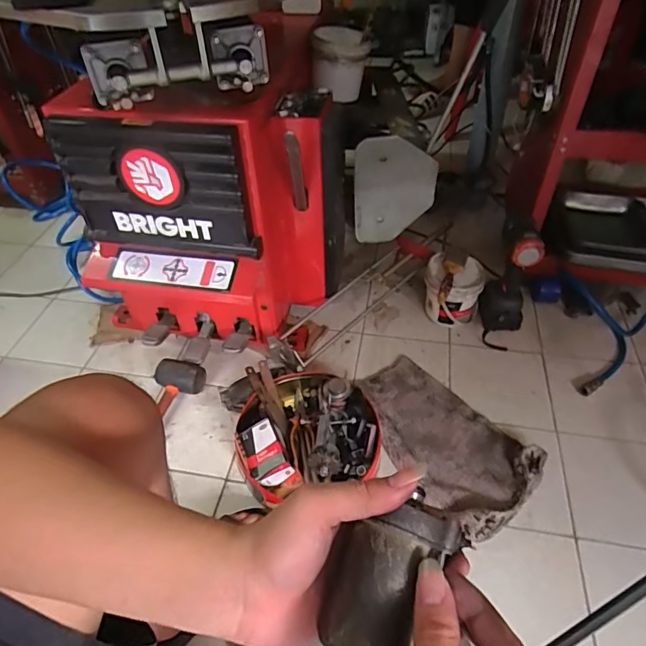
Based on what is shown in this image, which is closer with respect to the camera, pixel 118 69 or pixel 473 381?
pixel 118 69

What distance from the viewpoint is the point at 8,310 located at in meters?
1.194

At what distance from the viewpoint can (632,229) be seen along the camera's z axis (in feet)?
4.134

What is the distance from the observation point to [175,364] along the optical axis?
3.269ft

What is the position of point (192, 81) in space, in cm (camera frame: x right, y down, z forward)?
(-18.0, -33.2, 66.3)

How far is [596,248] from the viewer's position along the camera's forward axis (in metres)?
1.049

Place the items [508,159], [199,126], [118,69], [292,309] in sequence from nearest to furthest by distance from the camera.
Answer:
[118,69], [199,126], [292,309], [508,159]

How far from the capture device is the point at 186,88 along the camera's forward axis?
672 mm

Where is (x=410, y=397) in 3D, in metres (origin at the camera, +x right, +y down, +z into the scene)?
(0.179, 0.153, 0.982)

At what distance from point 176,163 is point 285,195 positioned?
0.204 meters

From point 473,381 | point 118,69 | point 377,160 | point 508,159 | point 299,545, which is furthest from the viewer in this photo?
point 508,159

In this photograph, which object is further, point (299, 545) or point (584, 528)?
point (584, 528)

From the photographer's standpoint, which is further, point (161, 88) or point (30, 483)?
point (161, 88)

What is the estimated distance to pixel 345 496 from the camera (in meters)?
0.267

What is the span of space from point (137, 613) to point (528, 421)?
845 millimetres

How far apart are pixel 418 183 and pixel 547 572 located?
2.383 ft

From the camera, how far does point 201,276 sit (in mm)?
884

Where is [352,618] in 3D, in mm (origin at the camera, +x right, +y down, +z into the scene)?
(16, 157, 256)

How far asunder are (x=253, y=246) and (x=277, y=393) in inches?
11.48

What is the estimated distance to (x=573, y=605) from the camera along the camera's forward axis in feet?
2.336

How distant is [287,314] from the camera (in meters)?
1.124

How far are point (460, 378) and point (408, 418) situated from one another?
0.526 ft

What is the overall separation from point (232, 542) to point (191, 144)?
2.048 feet
